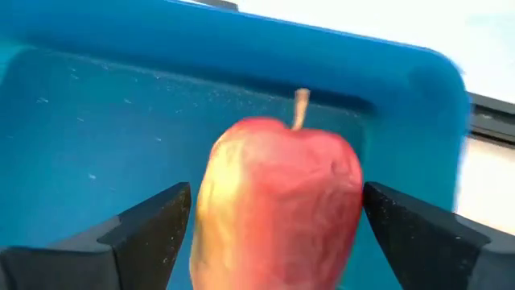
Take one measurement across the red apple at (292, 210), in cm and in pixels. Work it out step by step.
Physical size ≈ 6.3 cm
Opposite edges: (198, 199), (358, 219)
Size in the image = √((358 - 198)² + (219 - 199)²) = 161 px
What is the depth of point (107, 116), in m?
0.165
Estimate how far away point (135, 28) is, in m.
0.129
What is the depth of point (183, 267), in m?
0.157
